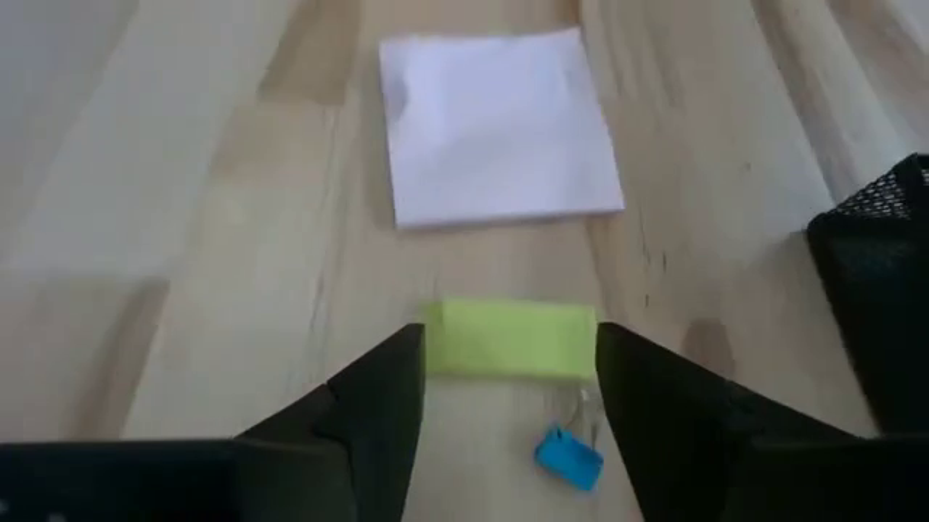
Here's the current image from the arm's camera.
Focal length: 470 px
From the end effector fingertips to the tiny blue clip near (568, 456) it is 3.3 cm.
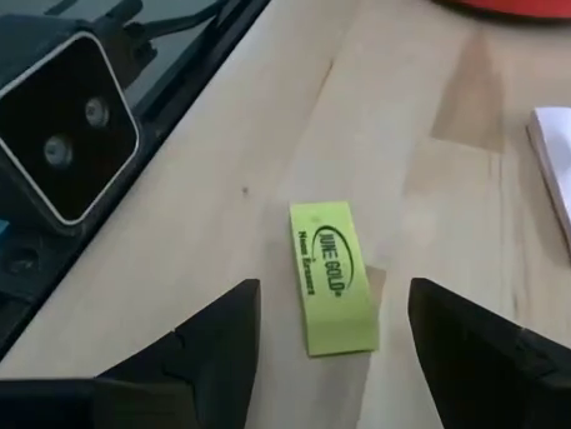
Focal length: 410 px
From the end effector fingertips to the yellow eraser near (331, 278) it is 1.2 cm.
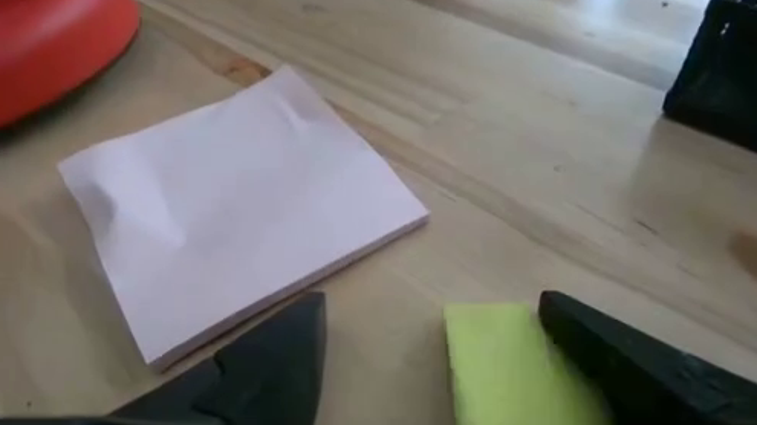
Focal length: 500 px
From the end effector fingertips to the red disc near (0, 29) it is 15.5 cm.
